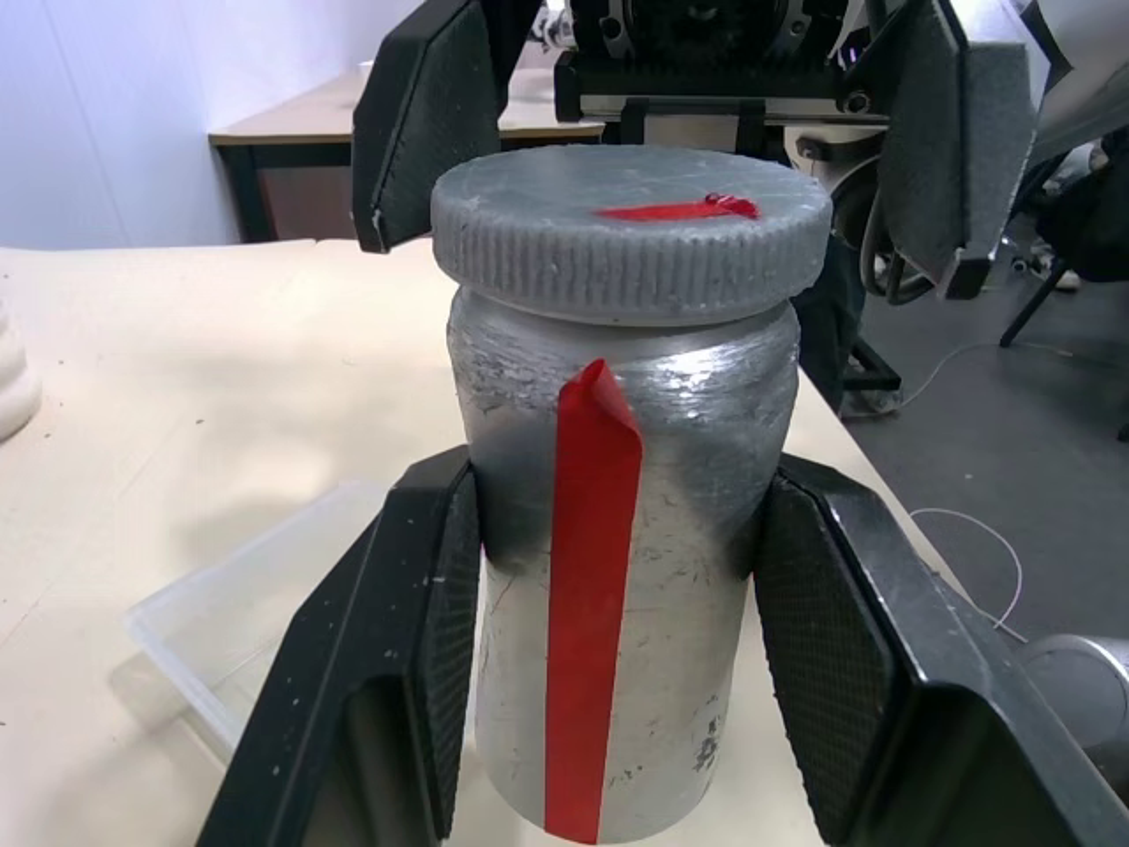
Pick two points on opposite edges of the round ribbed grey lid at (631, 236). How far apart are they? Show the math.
Real size ≈ 4.2 cm
Edges: (434, 236), (826, 236)
Apparent size = 826 − 434 = 392 px
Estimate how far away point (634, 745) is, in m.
0.095
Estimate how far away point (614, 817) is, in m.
0.100
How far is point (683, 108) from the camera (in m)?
0.147
